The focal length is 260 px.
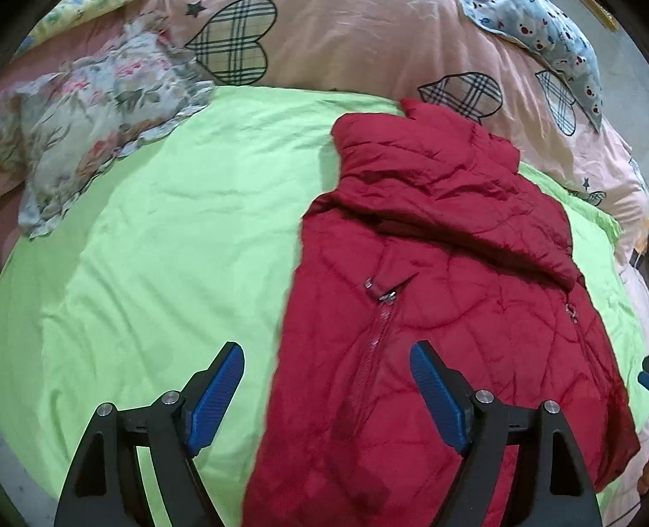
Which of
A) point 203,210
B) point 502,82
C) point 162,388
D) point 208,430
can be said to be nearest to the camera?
point 208,430

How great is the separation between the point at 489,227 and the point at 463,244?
0.043 metres

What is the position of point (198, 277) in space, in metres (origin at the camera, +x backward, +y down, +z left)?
(-0.252, 0.014, 0.132)

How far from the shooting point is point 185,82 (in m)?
0.412

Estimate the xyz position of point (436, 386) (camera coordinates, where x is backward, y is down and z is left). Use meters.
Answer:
(-0.079, 0.043, -0.040)

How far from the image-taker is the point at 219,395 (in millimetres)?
80

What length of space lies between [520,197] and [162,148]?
1.939 ft

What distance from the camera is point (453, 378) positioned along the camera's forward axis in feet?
0.254

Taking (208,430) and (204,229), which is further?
(204,229)

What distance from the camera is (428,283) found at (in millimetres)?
245

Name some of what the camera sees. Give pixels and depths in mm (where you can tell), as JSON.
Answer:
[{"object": "light green sheet", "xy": [155, 249], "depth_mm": 262}, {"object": "red quilted puffer jacket", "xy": [440, 291], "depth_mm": 241}, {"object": "blue patterned pillow", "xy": [549, 36]}, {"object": "floral pillow", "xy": [92, 128]}]

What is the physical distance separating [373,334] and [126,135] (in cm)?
53.6

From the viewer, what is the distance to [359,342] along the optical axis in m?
0.210

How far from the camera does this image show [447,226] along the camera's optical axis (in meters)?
0.270

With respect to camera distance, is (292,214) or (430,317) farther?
(292,214)

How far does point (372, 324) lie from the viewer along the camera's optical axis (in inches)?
8.68

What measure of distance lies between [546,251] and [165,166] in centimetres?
59.3

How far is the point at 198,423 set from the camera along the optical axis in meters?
0.061
